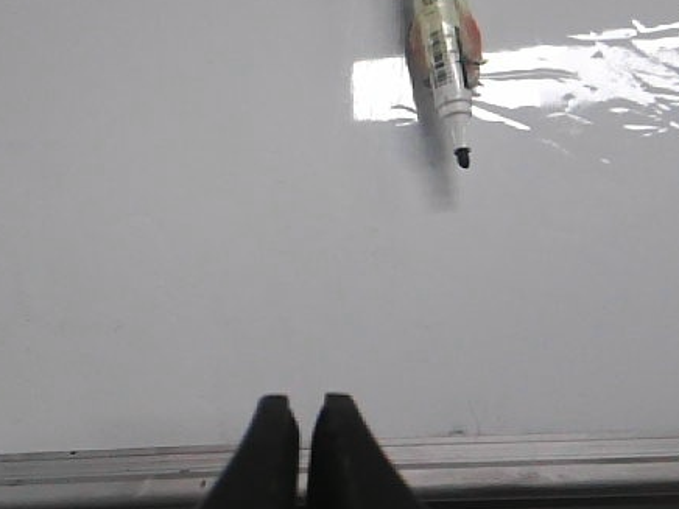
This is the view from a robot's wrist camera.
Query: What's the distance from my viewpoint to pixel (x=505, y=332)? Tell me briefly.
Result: Somewhere near 297 millimeters.
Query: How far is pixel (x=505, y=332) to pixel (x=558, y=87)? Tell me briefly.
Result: Roughly 108 millimeters in a straight line.
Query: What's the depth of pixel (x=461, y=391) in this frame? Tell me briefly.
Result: The depth is 290 millimeters.
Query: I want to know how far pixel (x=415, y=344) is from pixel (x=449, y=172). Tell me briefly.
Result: That's roughly 73 millimeters.
